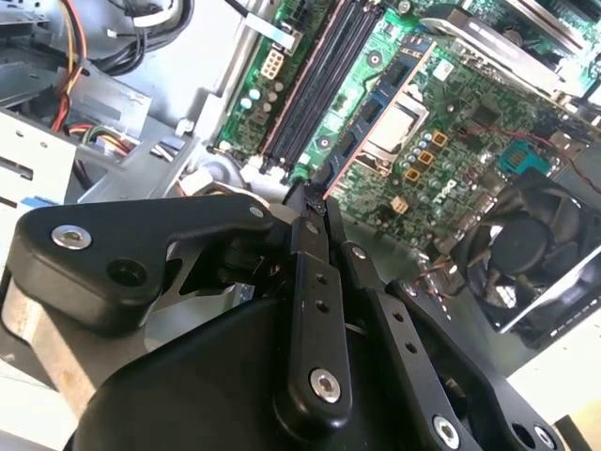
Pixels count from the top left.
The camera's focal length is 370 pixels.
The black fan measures 3.5 inches across.
